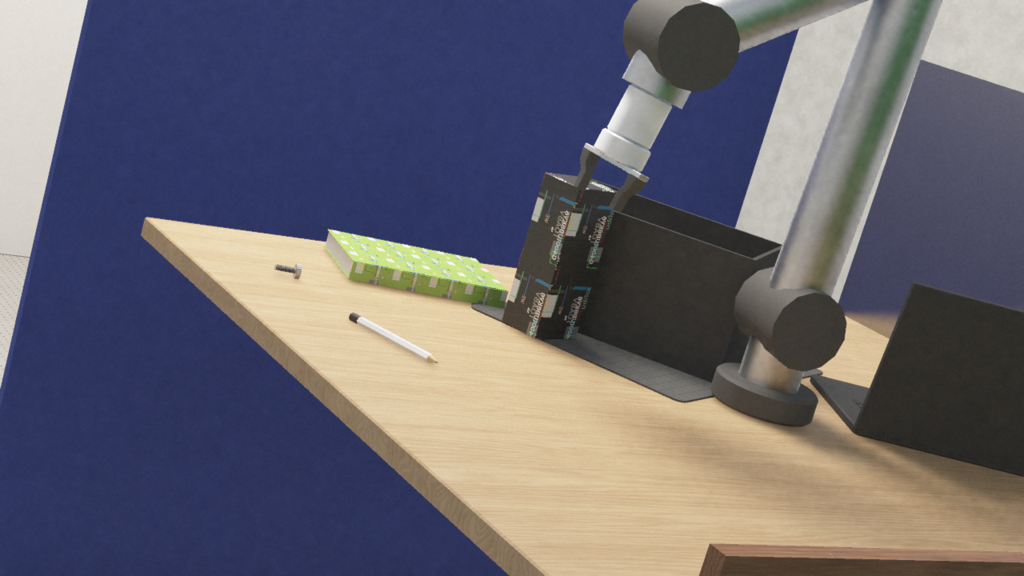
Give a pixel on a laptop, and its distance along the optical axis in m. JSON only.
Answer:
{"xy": [944, 382], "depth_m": 2.136}

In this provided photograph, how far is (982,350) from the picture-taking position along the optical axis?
2121 millimetres

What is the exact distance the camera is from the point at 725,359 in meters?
2.200

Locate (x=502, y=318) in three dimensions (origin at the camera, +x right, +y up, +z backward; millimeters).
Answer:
(-12, -39, -2198)

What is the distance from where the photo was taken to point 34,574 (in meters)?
2.692

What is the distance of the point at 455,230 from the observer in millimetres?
2883

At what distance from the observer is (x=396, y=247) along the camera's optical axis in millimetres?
2324

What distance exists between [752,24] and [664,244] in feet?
1.182

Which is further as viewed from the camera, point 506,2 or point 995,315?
point 506,2

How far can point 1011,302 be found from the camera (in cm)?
263.8

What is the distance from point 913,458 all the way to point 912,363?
0.119 meters

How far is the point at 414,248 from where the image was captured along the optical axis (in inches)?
92.57

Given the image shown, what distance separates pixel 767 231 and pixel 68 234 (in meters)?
4.233

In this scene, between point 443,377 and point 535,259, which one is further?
point 535,259

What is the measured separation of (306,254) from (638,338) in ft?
1.486

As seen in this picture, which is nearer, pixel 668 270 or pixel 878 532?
pixel 878 532

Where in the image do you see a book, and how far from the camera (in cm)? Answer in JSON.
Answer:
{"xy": [414, 269], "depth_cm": 223.1}

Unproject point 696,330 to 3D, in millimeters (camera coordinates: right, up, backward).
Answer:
(238, -54, -2196)

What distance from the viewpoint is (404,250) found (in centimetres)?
231.8
